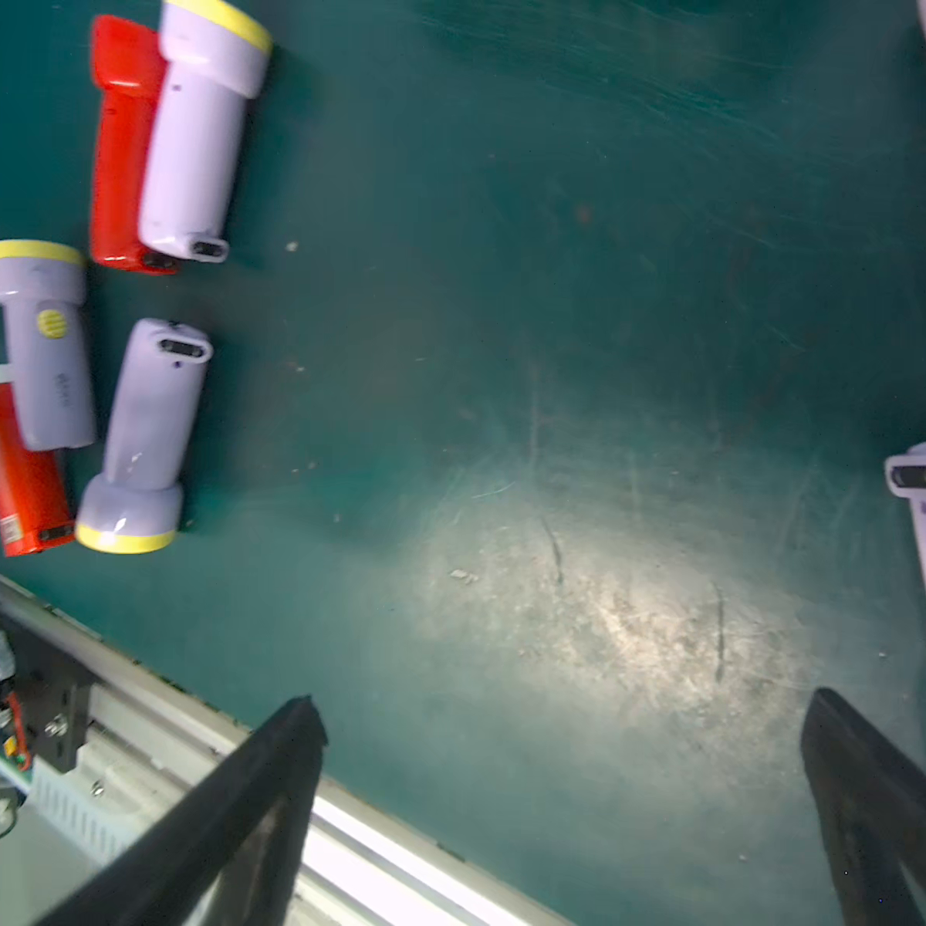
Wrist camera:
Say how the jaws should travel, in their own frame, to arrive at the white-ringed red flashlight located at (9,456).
left: 0.345 m, then down: 0.064 m, then forward: 0.227 m
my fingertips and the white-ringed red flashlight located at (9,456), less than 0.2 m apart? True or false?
false
